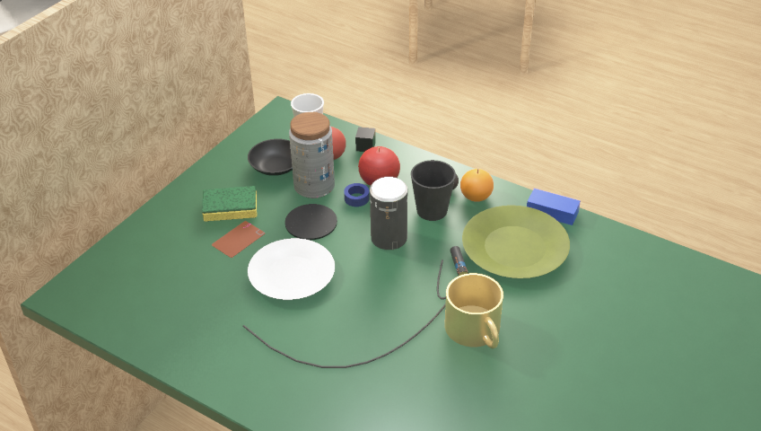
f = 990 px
Prompt: What is the distance between the camera and the bowl at (271, 157)? Tell me briefly.
Response: Roughly 1.98 m.

Prompt: What is the distance between the camera and the cup at (432, 197)? Tell me briefly.
Response: Roughly 1.79 m.

Prompt: What is the distance between the camera and the card at (238, 239)? Tell me briefly.
Response: Roughly 1.80 m.

Prompt: What is the distance between the camera and the block at (555, 206)? Tell me briefly.
Response: Roughly 1.82 m.

Prompt: What is the distance between the camera and pixel (439, 217)? Tell me briefly.
Response: Roughly 1.83 m.

